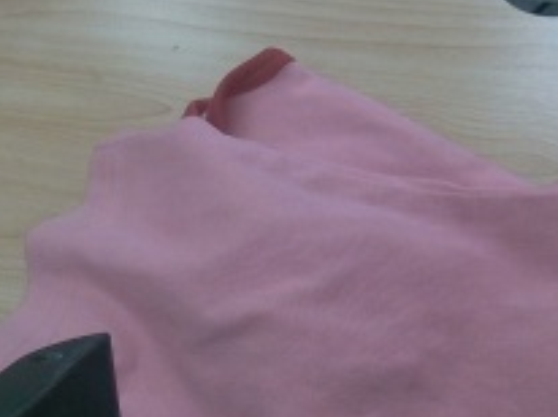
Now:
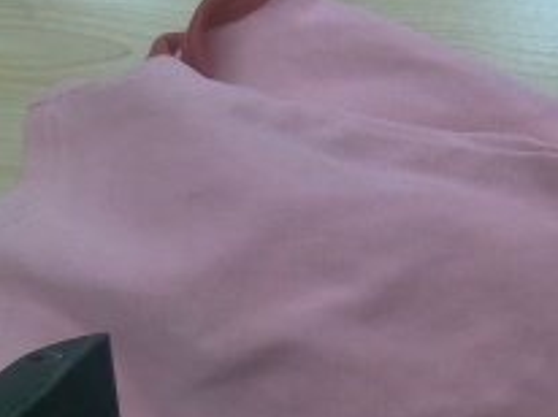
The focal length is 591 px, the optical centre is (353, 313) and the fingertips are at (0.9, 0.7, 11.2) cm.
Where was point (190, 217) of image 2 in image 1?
[203, 229]
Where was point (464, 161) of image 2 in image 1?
[401, 197]
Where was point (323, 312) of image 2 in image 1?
[289, 295]
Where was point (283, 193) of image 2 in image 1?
[268, 214]
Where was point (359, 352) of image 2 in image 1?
[312, 323]
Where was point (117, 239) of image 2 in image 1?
[152, 242]
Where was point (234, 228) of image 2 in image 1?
[233, 237]
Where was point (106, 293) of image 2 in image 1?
[143, 278]
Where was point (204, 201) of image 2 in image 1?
[213, 218]
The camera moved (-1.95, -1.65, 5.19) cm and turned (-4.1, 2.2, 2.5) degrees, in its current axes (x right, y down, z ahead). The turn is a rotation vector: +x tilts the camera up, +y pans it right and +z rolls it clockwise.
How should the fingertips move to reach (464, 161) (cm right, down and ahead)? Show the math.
Same point in image 1: (401, 197)
Lens distortion: small
With the camera's turn undone = (401, 197) rotated by (4.1, -2.2, -2.5) degrees = (373, 151)
Shift in x = 373 - 464 = -91 px
Pixels from centre = 373 - 353 = 20 px
Depth = (focal length * move right - pixels from centre * move ahead) / shift = (591 * (-1.95) - 20 * 5.19) / (-91) = (-1152.45 - 103.8) / (-91) = -1256.25 / (-91) = 13.8 cm
Right of the camera = (x - centre x) * depth / focal length = (464 - 353) * 13.8 / 591 = 2.6 cm
Down from the camera = (y - centre y) * depth / focal length = (161 - 313) * 13.8 / 591 = -3.5 cm
Offset = (right, down, depth) - fingertips = (2.6, -3.5, 13.8) - (0.9, 0.7, 11.2) = (1.7, -4.2, 2.6) cm
Would the fingertips close on that exact spot? no
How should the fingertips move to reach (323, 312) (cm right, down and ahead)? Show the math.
Same point in image 1: (289, 295)
Lens distortion: small
With the camera's turn undone = (289, 295) rotated by (4.1, -2.2, -2.5) degrees = (264, 256)
Shift in x = 264 - 323 = -59 px
Pixels from centre = 264 - 353 = -89 px
Depth = (focal length * move right - pixels from centre * move ahead) / shift = (591 * (-1.95) - (-89) * 5.19) / (-59) = (-1152.45 - (-461.91)) / (-59) = -690.54 / (-59) = 11.7 cm
Right of the camera = (x - centre x) * depth / focal length = (323 - 353) * 11.7 / 591 = -0.6 cm
Down from the camera = (y - centre y) * depth / focal length = (312 - 313) * 11.7 / 591 = 0.0 cm
Offset = (right, down, depth) - fingertips = (-0.6, 0.0, 11.7) - (0.9, 0.7, 11.2) = (-1.5, -0.7, 0.5) cm
Would the fingertips close on that exact spot? maybe
